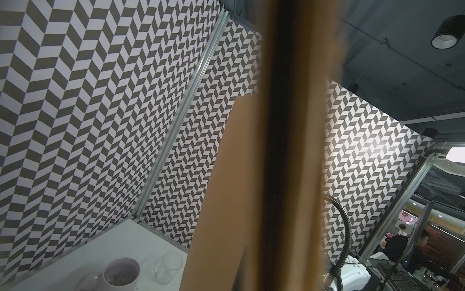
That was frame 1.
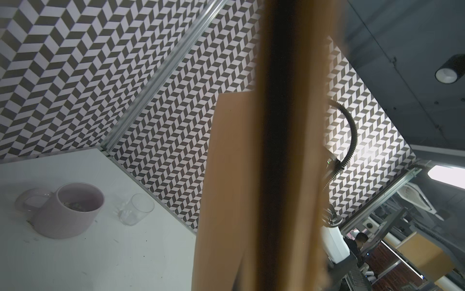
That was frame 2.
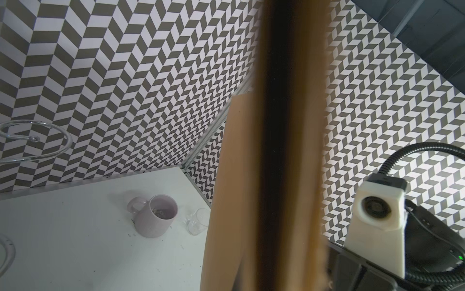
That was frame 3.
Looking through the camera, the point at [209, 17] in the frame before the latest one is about 58.8 cm away.
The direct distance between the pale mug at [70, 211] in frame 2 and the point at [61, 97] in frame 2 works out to 26.7 cm.
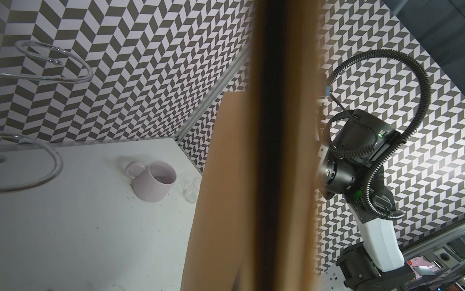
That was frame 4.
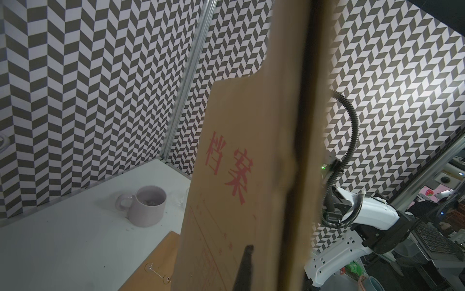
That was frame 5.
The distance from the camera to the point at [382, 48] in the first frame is 226.1 cm.
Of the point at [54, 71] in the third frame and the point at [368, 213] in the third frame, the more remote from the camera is the point at [54, 71] in the third frame.
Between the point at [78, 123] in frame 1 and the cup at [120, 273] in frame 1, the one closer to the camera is the point at [78, 123] in frame 1.
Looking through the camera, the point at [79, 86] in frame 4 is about 36.9 cm away.
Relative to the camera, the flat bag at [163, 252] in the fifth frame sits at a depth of 49.2 cm.
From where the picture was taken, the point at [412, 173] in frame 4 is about 60.5 cm away.
